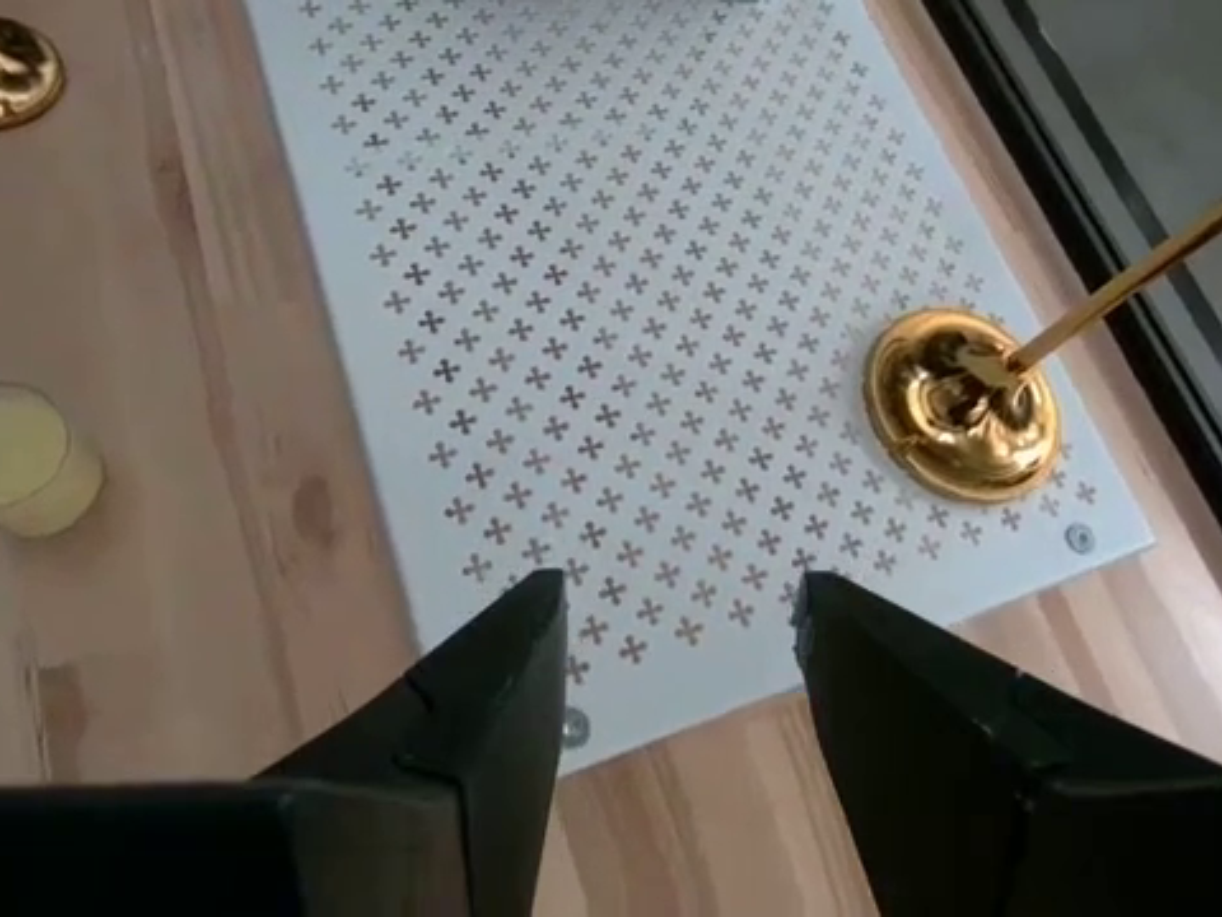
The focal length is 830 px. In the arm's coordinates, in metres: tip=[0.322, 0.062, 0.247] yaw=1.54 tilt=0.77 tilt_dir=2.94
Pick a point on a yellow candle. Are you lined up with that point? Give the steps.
Yellow candle: pixel (6, 467)
Going straight down, the gripper lands at: (586, 700)
Error right in the image ~ -0.205 m
Error up in the image ~ 0.090 m
Image right, in the arm's axes = (cos(yaw), sin(yaw)) = (cos(1.54), sin(1.54)) = (0.031, 1.000)
Image up, in the arm's axes = (-sin(yaw), cos(yaw)) = (-1.000, 0.031)
Move = error right * image right + error up * image up = -0.205 * (0.031, 1.000) + 0.090 * (-1.000, 0.031) = (-0.096, -0.202) m
Goal = tip + move = (0.322, 0.062) + (-0.096, -0.202) = (0.226, -0.140) m
Length of the move = sqrt((-0.096)**2 + (-0.202)**2) = 0.224 m
Lined up (within 0.02 m)? 0.224 >= 0.02, so no
